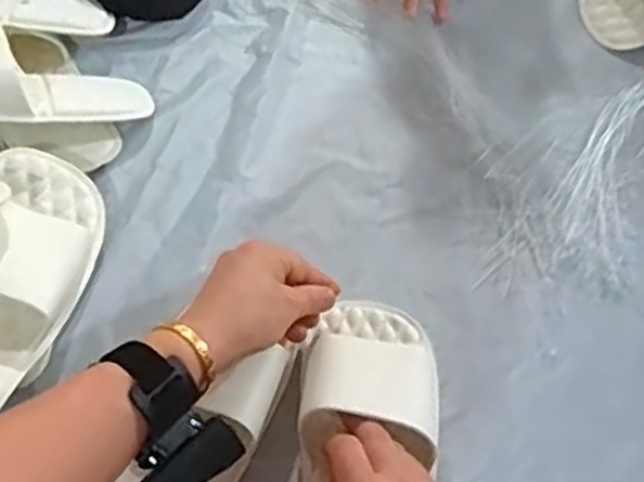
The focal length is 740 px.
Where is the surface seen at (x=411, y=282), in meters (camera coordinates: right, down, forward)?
(0.072, 0.032, 0.594)

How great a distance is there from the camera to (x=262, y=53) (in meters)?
0.72

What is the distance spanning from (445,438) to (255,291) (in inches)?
6.92

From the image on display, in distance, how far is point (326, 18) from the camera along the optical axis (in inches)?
29.25

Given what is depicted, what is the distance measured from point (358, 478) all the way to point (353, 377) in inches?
4.08

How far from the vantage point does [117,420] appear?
0.40 meters

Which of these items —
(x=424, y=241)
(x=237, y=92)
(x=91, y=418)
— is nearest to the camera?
(x=91, y=418)

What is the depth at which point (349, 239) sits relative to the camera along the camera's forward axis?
0.61 m

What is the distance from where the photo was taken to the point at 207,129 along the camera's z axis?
671 millimetres

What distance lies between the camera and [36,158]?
23.58 inches

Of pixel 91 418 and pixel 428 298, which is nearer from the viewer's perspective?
pixel 91 418

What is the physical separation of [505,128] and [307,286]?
258mm

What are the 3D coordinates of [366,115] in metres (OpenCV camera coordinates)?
(0.041, -0.115, 0.671)

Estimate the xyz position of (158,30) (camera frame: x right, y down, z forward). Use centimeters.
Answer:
(-16.3, -21.1, 73.1)

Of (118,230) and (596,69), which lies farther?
(596,69)

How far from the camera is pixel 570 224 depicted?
60.9cm

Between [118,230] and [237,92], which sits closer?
[118,230]

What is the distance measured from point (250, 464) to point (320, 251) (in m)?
0.17

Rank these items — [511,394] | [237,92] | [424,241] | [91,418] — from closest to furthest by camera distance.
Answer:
[91,418], [511,394], [424,241], [237,92]

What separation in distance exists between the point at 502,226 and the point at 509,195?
3.1 cm

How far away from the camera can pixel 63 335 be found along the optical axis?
569 millimetres

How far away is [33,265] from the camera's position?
1.779 ft

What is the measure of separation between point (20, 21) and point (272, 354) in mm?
393
